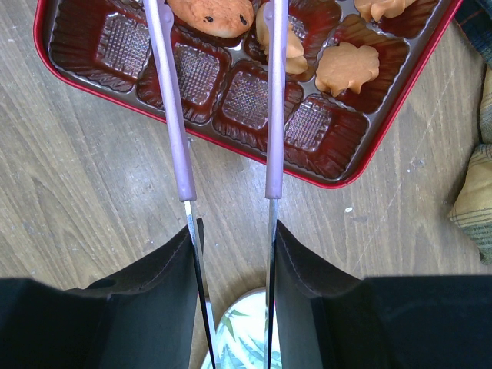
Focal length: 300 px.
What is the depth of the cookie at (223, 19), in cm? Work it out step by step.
Real span ≈ 3.6 cm
Edge pixels: (181, 19), (253, 19)
Span in pixels = 253 − 181 = 72 px
Distance from the camera = focal length × real span / span in pixels = 300 × 3.6 / 72 = 15.0 cm
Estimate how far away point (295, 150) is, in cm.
20.9
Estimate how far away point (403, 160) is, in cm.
24.0
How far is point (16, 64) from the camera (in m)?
0.191
